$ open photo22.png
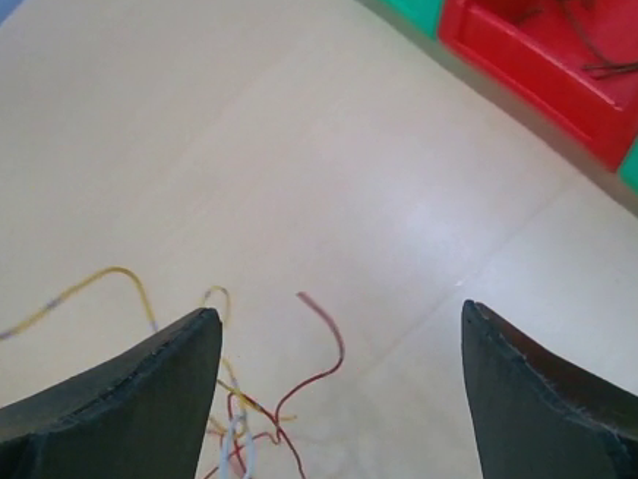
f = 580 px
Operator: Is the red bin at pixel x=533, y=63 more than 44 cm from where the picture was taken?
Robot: No
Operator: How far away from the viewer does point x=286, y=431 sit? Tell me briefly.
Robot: Measured from the camera, point x=286, y=431 is 29.6 cm away.
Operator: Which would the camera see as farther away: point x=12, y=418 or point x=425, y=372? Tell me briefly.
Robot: Of point x=12, y=418 and point x=425, y=372, the one with the larger depth is point x=425, y=372.
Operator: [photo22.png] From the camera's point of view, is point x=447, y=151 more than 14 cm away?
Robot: Yes
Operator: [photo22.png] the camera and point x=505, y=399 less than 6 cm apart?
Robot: No
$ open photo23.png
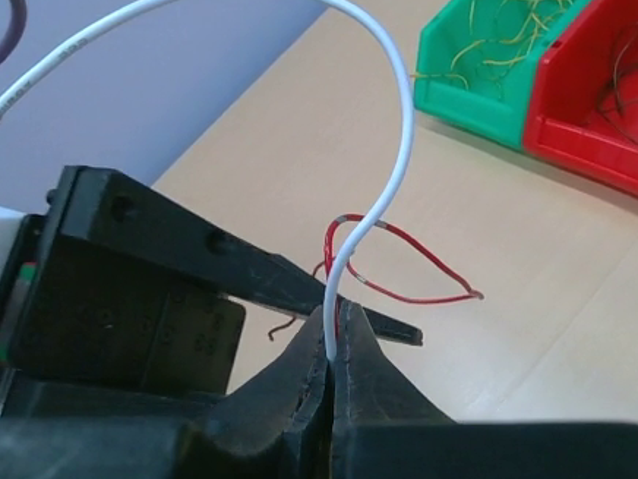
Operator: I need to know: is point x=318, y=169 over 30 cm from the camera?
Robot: Yes
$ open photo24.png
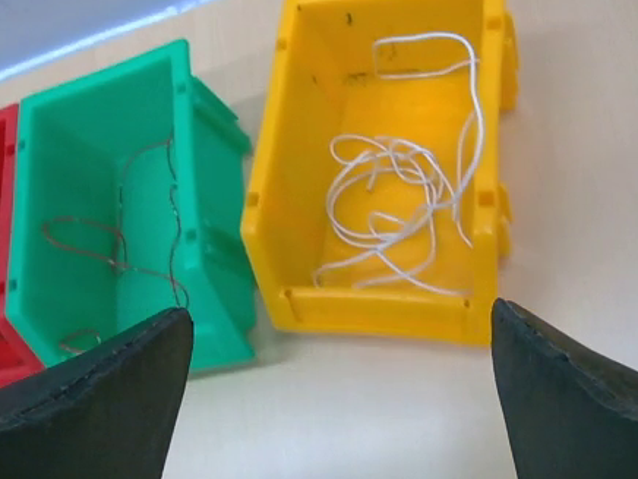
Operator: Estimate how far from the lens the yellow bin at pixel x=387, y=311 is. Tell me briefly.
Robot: The yellow bin at pixel x=387, y=311 lies at roughly 28.2 cm from the camera.
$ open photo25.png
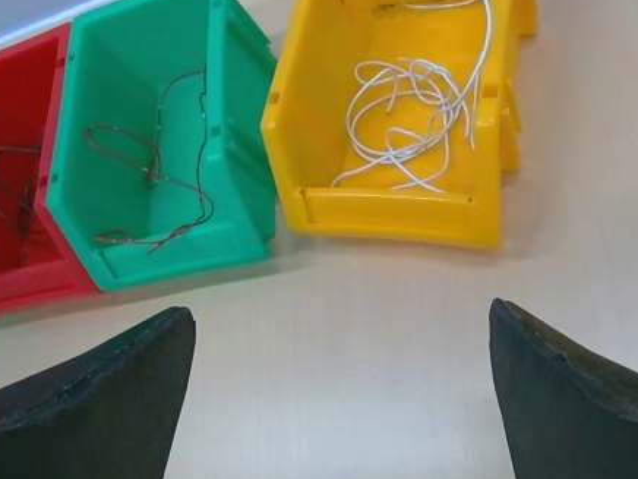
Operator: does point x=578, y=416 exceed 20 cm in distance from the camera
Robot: No
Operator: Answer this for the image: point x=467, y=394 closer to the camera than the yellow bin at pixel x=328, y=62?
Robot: Yes
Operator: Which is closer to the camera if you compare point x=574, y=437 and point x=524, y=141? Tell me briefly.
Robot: Measured from the camera, the closer of point x=574, y=437 and point x=524, y=141 is point x=574, y=437.
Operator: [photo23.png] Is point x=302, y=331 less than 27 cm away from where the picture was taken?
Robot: Yes
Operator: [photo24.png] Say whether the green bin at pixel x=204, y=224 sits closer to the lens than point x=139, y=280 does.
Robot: Yes
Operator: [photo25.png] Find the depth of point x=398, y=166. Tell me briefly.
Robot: The distance between the lens and point x=398, y=166 is 33.7 cm.
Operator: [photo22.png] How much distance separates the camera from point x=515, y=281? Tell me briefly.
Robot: The camera is separated from point x=515, y=281 by 26.9 cm.
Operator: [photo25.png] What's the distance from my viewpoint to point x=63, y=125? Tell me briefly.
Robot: The distance from the camera to point x=63, y=125 is 36.6 cm.
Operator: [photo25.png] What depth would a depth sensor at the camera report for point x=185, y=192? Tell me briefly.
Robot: Measured from the camera, point x=185, y=192 is 40.6 cm away.
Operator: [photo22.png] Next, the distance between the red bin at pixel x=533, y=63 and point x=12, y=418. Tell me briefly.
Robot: The real-world distance between the red bin at pixel x=533, y=63 and point x=12, y=418 is approximately 24.8 cm.
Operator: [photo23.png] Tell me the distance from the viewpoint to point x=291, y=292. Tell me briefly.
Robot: The distance between the lens and point x=291, y=292 is 20.0 cm.
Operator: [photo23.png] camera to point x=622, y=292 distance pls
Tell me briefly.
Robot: The distance between the lens and point x=622, y=292 is 35.2 cm.
